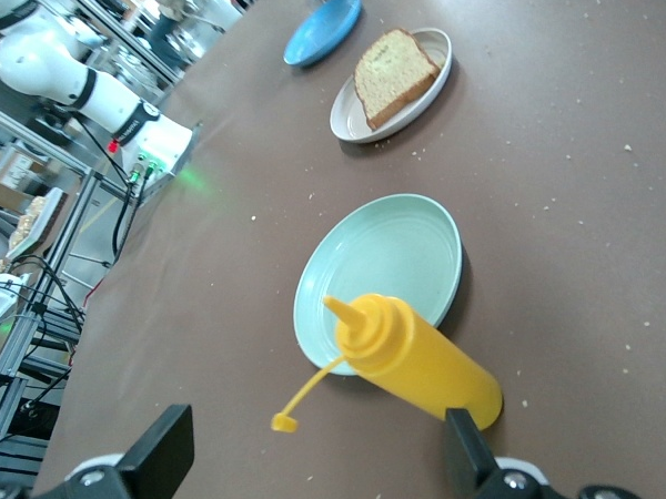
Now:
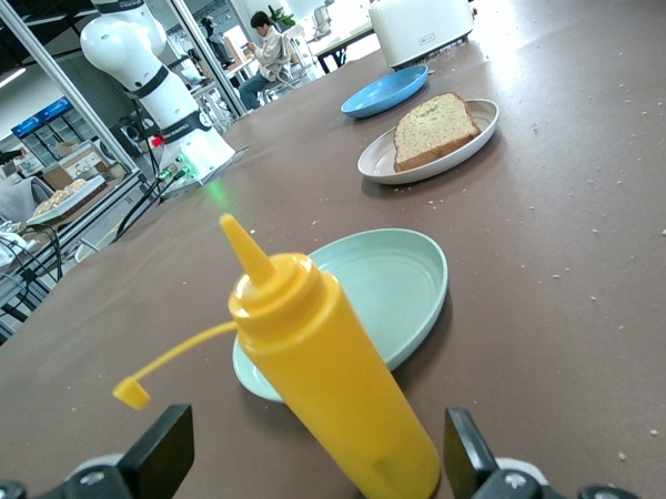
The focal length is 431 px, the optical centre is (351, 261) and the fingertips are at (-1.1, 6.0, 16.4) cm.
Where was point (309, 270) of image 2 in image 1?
[389, 307]
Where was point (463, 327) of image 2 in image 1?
[482, 271]
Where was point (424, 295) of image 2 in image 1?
[441, 250]
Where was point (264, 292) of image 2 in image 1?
[366, 336]
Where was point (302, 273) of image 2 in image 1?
[386, 312]
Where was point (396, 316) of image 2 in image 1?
[424, 273]
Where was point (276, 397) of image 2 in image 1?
[354, 372]
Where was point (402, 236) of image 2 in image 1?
[404, 201]
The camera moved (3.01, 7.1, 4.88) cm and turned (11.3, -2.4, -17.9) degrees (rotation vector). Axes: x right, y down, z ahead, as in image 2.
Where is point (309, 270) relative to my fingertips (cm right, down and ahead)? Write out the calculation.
Same point in image 1: (389, 307)
Lens distortion: small
Corrected for the turn = (389, 307) rotated by (-11.3, 2.4, 17.9) degrees = (379, 408)
Disparity in y = 408 - 270 = 138 px
Pixels from centre = 408 - 261 = 147 px
Depth = (focal length * move down - pixels from centre * move ahead) / disparity = (431 * 7.1 - 147 * 4.88) / 138 = (3060.1 - 717.36) / 138 = 2342.74 / 138 = 17.0 cm
Right of the camera = (x - centre x) * depth / focal length = (309 - 351) * 17.0 / 431 = -1.7 cm
Down from the camera = (y - centre y) * depth / focal length = (270 - 261) * 17.0 / 431 = 0.4 cm
Offset = (right, down, depth) - fingertips = (-1.7, 0.4, 17.0) - (-1.1, 6.0, 16.4) = (-0.6, -5.6, 0.6) cm
Is that point where the fingertips would close? no
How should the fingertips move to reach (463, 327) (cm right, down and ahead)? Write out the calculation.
Same point in image 1: (482, 271)
Lens distortion: small
Corrected for the turn = (482, 271) rotated by (-11.3, 2.4, 17.9) degrees = (483, 402)
Disparity in y = 402 - 327 = 75 px
Pixels from centre = 402 - 261 = 141 px
Depth = (focal length * move down - pixels from centre * move ahead) / disparity = (431 * 7.1 - 141 * 4.88) / 75 = (3060.1 - 688.08) / 75 = 2372.02 / 75 = 31.6 cm
Right of the camera = (x - centre x) * depth / focal length = (463 - 351) * 31.6 / 431 = 8.2 cm
Down from the camera = (y - centre y) * depth / focal length = (327 - 261) * 31.6 / 431 = 4.8 cm
Offset = (right, down, depth) - fingertips = (8.2, 4.8, 31.6) - (-1.1, 6.0, 16.4) = (9.3, -1.2, 15.2) cm
Is that point where the fingertips would close? no
